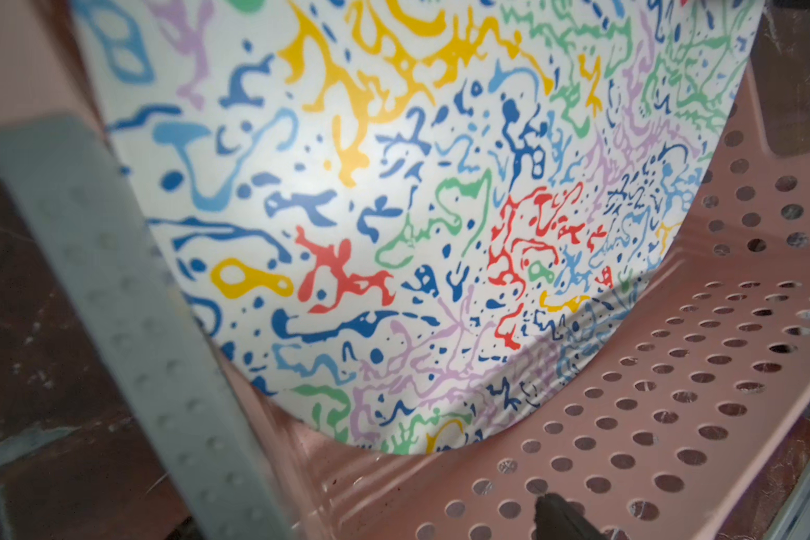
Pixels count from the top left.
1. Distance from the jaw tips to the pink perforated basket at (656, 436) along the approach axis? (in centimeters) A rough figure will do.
That'd be 4 centimeters.
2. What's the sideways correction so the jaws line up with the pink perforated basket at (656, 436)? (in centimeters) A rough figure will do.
Looks like 11 centimeters right.
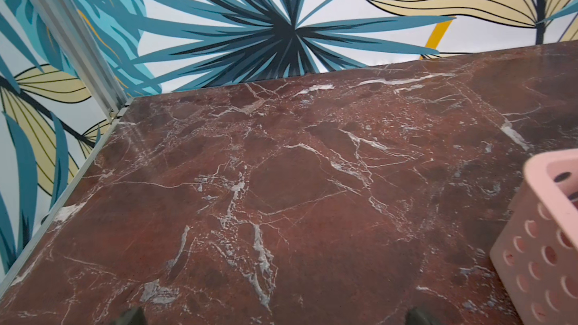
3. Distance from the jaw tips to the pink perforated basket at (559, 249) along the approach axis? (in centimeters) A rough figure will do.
That'd be 3 centimeters.
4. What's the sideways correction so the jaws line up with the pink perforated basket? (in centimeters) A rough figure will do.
Looks like 13 centimeters right.
